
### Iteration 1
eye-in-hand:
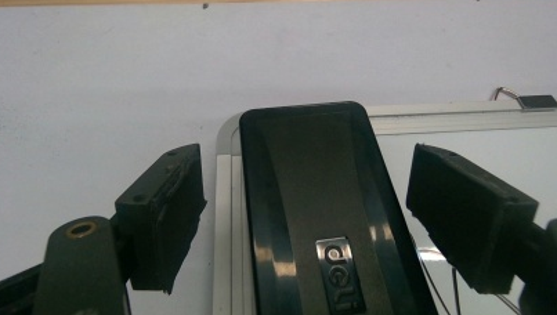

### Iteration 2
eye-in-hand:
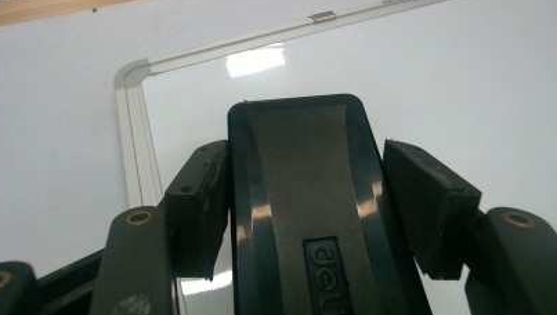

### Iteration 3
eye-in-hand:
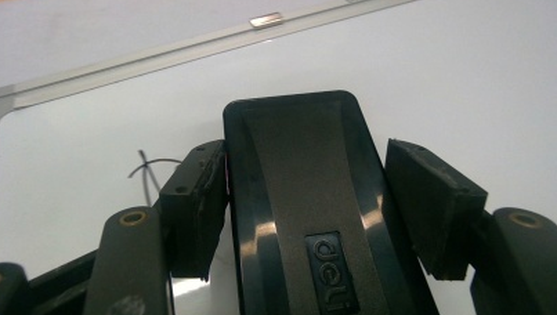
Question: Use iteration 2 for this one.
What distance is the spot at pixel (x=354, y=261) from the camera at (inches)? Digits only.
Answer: 2.8

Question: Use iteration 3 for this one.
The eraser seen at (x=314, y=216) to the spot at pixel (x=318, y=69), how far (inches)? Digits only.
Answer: 4.2

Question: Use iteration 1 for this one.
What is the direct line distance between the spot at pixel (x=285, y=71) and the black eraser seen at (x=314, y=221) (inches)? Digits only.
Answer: 4.6

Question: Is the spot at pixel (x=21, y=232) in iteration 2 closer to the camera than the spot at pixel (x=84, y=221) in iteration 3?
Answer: nope

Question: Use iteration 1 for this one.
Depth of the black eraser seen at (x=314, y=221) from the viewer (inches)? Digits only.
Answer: 3.6

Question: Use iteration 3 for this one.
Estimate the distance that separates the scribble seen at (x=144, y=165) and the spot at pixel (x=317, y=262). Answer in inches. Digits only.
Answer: 3.8

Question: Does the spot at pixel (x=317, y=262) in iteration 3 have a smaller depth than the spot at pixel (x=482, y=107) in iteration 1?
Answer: yep

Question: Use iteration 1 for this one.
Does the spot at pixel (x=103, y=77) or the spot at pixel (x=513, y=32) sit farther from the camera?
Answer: spot at pixel (x=513, y=32)

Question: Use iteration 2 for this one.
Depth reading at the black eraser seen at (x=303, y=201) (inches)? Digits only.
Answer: 3.2

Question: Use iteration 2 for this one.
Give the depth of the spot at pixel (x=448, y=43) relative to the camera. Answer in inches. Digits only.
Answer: 8.9

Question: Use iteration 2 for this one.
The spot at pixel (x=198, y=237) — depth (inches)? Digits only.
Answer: 2.7

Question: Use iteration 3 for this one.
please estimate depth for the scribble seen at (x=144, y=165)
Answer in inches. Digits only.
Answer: 5.3

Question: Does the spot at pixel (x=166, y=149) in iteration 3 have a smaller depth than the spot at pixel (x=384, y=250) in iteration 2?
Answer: nope

